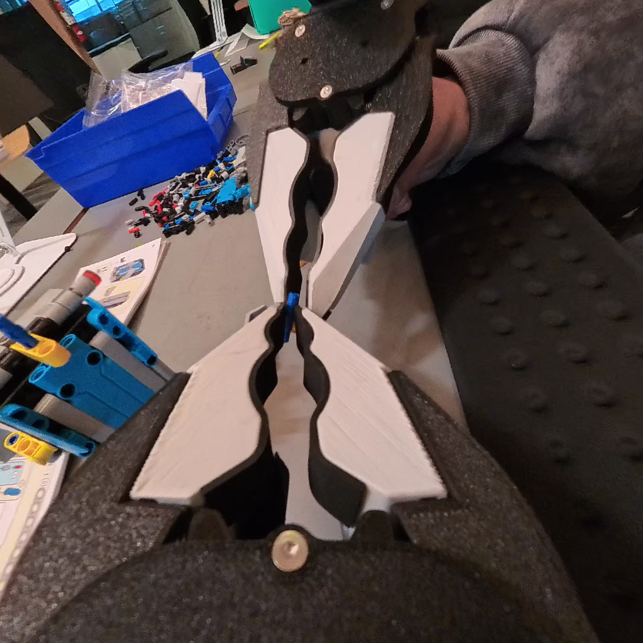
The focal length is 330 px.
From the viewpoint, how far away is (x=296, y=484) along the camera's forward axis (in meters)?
0.168

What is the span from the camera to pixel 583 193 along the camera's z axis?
25.5 centimetres

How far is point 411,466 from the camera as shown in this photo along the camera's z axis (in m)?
0.069

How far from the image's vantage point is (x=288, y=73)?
0.558ft

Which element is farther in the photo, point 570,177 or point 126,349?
point 570,177

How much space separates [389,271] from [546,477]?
16.2 centimetres

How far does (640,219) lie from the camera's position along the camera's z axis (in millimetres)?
278

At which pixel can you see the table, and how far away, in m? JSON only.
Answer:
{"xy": [209, 286], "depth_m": 0.306}

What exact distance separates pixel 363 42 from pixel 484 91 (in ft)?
0.320

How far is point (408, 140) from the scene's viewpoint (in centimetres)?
14.5

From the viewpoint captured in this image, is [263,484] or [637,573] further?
[637,573]

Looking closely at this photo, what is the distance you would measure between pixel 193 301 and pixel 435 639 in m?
0.297

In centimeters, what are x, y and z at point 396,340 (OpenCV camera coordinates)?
(4.6, 1.3, 21.3)

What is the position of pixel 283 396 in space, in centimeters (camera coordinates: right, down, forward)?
(-2.6, 4.9, 20.6)

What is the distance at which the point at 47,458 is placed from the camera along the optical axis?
0.411 feet

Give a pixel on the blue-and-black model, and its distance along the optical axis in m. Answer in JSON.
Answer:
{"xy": [91, 383], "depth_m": 0.132}

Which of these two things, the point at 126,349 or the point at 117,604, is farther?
the point at 126,349

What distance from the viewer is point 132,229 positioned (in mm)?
430

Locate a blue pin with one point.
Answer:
[290, 320]

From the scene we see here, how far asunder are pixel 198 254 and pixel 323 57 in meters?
0.236
